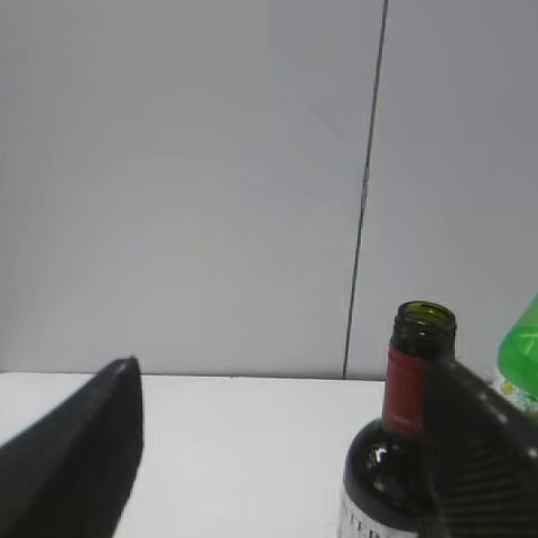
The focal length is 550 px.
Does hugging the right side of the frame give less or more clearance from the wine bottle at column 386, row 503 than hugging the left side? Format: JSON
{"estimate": "less"}
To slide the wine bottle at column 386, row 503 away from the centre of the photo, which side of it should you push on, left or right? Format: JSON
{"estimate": "left"}
